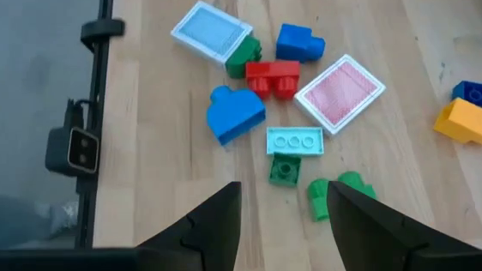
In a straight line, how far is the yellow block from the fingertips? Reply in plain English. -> approx 28.5 centimetres
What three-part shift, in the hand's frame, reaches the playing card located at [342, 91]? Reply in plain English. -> Shift 9.0 centimetres to the right, 0.0 centimetres up and 23.3 centimetres forward.
